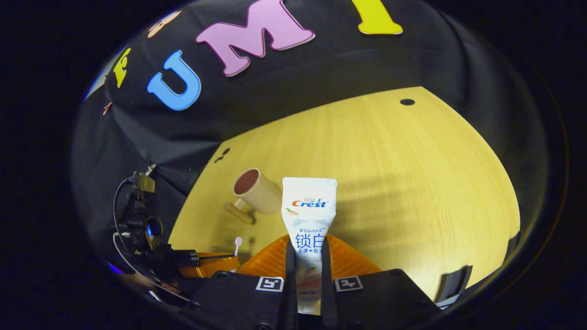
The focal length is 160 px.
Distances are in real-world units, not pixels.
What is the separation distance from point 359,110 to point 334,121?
10.6 centimetres

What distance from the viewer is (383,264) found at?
17.1 cm

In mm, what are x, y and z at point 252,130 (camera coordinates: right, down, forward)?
(-216, -202, 795)

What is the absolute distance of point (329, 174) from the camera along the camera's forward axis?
14.43 inches

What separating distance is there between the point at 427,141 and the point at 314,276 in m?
0.39

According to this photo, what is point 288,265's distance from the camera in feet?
0.29

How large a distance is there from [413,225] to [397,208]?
4.9 centimetres

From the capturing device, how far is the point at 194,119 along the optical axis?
0.68 m

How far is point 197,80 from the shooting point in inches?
19.67

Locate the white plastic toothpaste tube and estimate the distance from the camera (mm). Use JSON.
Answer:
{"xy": [309, 218], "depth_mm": 126}

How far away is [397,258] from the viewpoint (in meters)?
0.17

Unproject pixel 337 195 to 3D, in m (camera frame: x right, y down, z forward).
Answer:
(0.091, 0.073, 0.315)

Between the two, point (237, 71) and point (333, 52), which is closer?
point (333, 52)

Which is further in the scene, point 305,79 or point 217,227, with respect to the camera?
point 305,79

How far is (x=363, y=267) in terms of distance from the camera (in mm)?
75

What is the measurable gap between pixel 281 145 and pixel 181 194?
0.92 meters

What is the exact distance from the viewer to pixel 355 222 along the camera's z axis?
254mm

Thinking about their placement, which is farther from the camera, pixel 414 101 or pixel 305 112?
pixel 305 112
